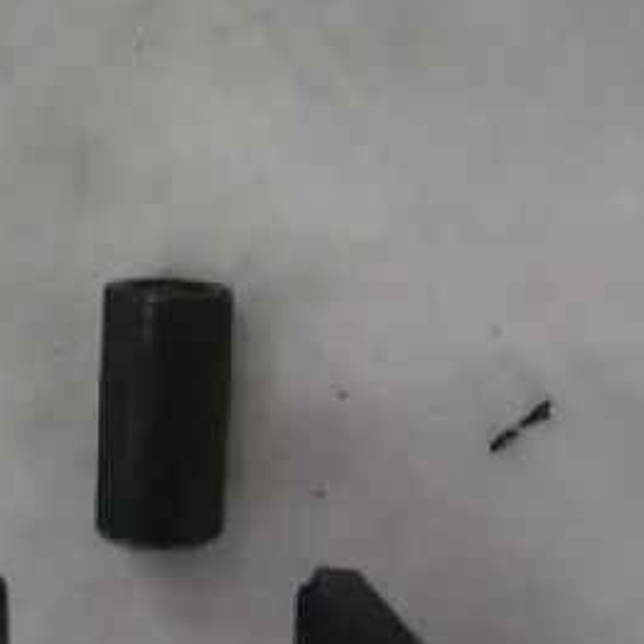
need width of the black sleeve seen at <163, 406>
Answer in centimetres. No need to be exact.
2 centimetres
